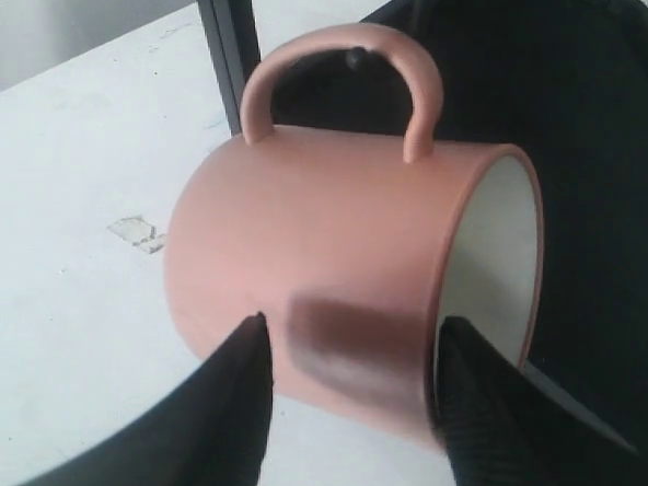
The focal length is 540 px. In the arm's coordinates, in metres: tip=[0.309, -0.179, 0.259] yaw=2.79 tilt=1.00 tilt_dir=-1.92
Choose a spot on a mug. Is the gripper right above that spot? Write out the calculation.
Mug: pixel (327, 223)
Going straight down, the gripper lands at: (355, 355)
Gap right in the image ~ -0.008 m
Gap up in the image ~ 0.029 m
Image right, in the arm's axes = (cos(yaw), sin(yaw)) = (cos(2.79), sin(2.79)) = (-0.939, 0.344)
Image up, in the arm's axes = (-sin(yaw), cos(yaw)) = (-0.344, -0.939)
Move = gap right * image right + gap up * image up = -0.008 * (-0.939, 0.344) + 0.029 * (-0.344, -0.939) = (-0.002, -0.030) m
New position = tip + move = (0.309, -0.179) + (-0.002, -0.030) = (0.307, -0.209) m
Length of the move = sqrt((-0.002)**2 + (-0.030)**2) = 0.030 m
Lined up (within 0.02 m)? 0.030 >= 0.02, so no
